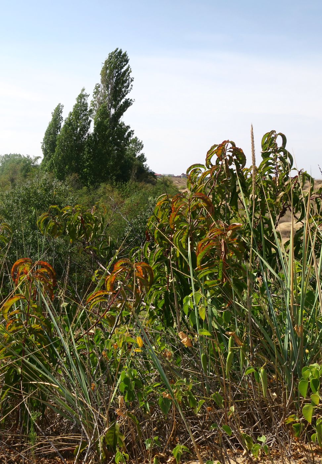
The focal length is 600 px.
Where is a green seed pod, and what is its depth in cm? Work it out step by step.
Location: (263, 381)
Edge pixels: (262, 367), (265, 397)
Apparent size = √((265 − 262)² + (397 − 367)²) = 30 px
True size ≈ 8.0 cm
Depth = focal length × true size ÷ apparent size = 600 × 8.0 ÷ 30 = 160.0 cm
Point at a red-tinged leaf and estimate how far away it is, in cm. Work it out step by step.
Location: (204, 249)
Edge pixels: (197, 266), (209, 238)
Apparent size = √((209 − 197)² + (266 − 238)²) = 30 px
True size ≈ 8.4 cm
Depth = focal length × true size ÷ apparent size = 600 × 8.4 ÷ 30 = 168.0 cm
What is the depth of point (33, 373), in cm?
163.9
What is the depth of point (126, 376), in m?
1.61
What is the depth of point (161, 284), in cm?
169.3
